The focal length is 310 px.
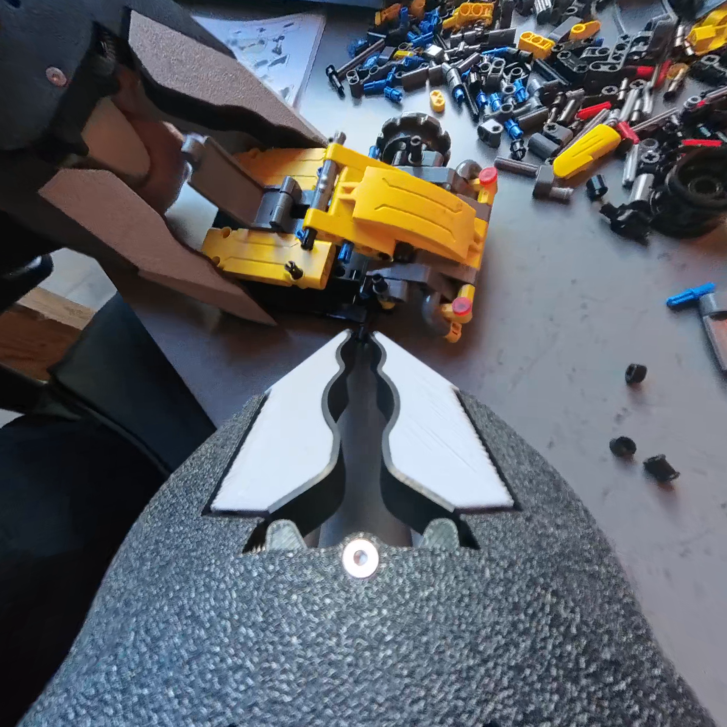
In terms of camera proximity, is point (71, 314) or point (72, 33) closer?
point (72, 33)

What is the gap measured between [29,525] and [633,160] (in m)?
0.394

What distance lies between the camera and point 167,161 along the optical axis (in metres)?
0.167

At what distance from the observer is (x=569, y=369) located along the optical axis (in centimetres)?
13.4

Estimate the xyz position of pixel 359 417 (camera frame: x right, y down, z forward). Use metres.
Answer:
(-0.002, 0.026, 0.148)

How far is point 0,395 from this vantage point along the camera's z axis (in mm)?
359

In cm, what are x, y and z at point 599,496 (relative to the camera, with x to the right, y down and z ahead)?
(9.1, 5.1, 11.8)

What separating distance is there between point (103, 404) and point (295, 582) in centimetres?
32.4

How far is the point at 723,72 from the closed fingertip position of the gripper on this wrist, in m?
0.230

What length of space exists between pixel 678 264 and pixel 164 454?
0.361 metres

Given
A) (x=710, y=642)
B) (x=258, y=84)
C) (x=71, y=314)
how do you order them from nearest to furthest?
(x=710, y=642) < (x=258, y=84) < (x=71, y=314)

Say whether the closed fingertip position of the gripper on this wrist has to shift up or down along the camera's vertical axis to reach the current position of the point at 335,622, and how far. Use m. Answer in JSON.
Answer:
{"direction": "down", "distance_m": 0.052}

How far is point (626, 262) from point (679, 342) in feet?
0.138

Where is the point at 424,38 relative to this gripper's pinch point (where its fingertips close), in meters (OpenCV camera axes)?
(0.043, -0.210, 0.058)

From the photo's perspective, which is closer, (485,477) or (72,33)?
(485,477)

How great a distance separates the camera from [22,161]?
11.5cm

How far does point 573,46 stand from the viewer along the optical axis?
7.11 inches

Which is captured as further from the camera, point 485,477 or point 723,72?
point 723,72

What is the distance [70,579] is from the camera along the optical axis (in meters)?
0.180

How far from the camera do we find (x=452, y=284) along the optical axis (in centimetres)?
13.6

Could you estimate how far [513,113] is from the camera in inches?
6.98

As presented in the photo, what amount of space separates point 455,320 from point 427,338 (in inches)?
0.82

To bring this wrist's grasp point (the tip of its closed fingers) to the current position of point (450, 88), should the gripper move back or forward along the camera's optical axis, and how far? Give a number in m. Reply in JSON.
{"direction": "forward", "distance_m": 0.044}

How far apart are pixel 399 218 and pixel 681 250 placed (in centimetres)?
13.3

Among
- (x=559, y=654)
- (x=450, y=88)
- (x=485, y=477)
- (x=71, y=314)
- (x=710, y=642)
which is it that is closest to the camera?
(x=559, y=654)

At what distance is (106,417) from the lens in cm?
27.9

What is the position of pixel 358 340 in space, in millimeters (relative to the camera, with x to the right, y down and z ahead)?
(-3, -12, 156)
